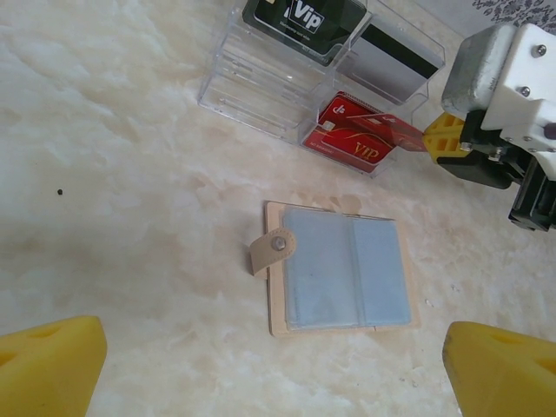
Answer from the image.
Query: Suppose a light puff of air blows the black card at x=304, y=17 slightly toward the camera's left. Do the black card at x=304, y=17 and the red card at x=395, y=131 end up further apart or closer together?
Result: further apart
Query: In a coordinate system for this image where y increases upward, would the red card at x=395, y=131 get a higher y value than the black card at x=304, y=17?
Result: no
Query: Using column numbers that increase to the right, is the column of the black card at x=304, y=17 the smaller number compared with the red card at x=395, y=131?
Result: yes
